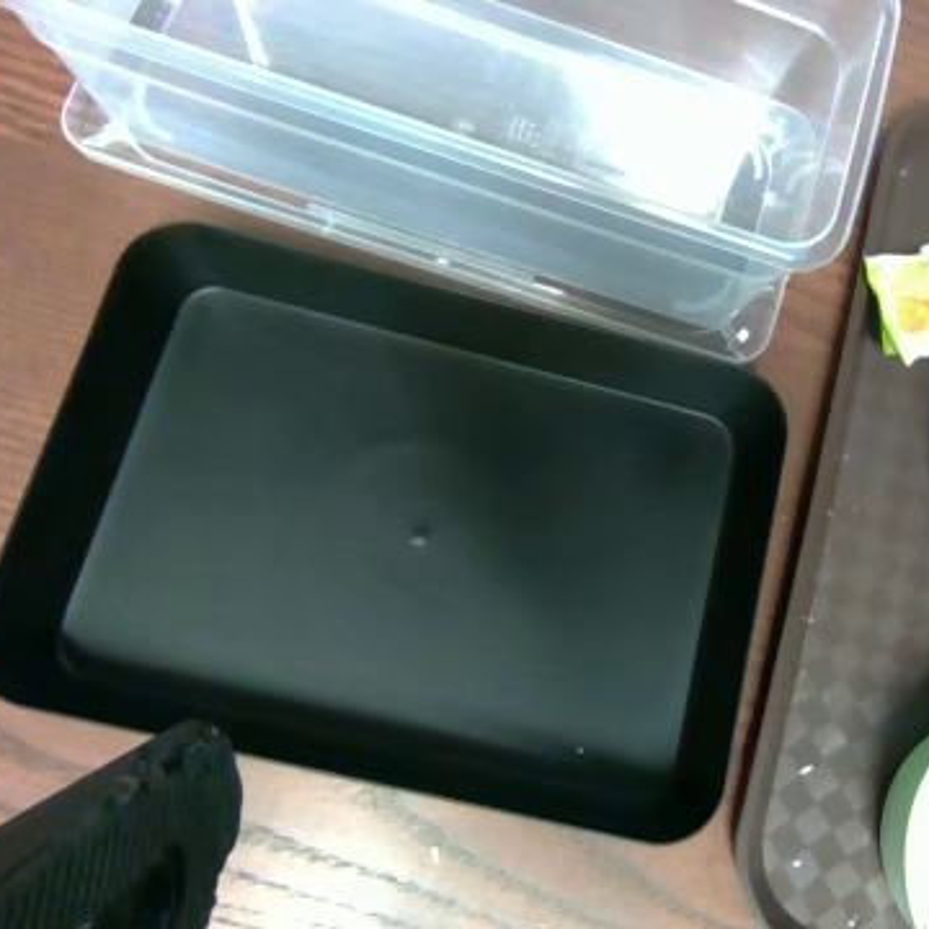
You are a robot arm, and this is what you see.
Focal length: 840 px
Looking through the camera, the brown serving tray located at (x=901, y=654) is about 36.3 centimetres away.
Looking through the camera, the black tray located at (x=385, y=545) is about 34.3 centimetres away.
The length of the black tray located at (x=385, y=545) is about 27.6 centimetres.
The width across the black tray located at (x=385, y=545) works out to 19.4 centimetres.
